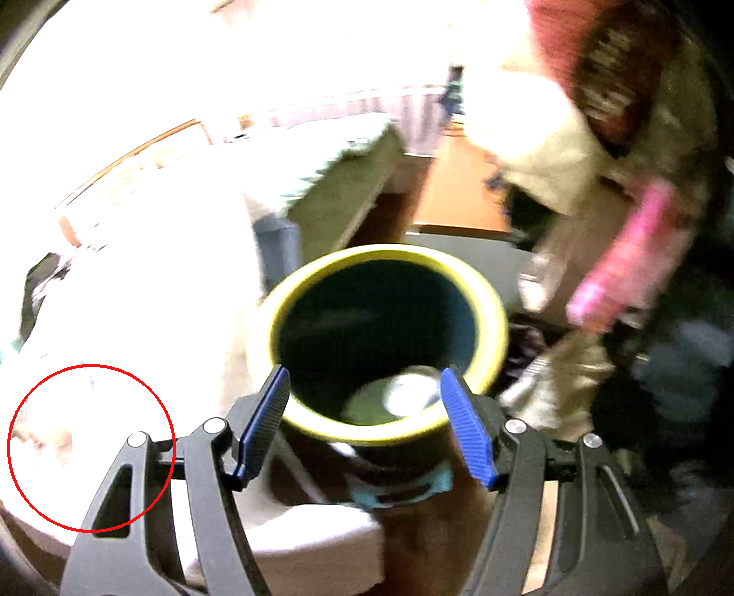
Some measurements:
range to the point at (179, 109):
198 centimetres
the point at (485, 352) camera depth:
21 centimetres
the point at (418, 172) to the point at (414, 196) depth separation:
33 centimetres
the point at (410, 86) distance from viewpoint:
209 centimetres
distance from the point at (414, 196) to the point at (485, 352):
200 centimetres
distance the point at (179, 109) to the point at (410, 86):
239 centimetres
